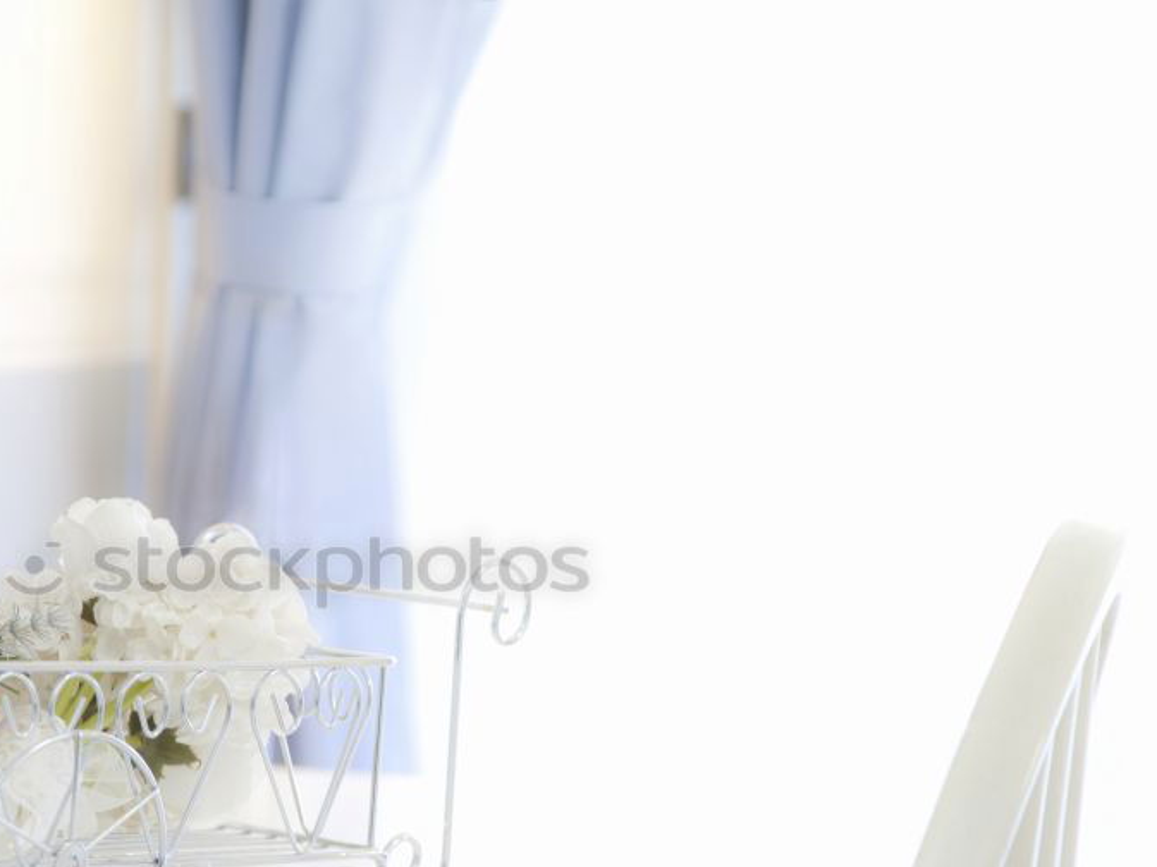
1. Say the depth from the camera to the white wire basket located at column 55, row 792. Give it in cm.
approx. 111.6 centimetres
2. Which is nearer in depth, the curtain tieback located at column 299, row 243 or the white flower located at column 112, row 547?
the white flower
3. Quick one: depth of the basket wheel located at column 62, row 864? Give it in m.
approx. 1.116 metres
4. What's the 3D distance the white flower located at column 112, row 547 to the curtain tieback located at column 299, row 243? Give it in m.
approx. 0.977 metres
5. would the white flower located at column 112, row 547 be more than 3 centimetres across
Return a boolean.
true
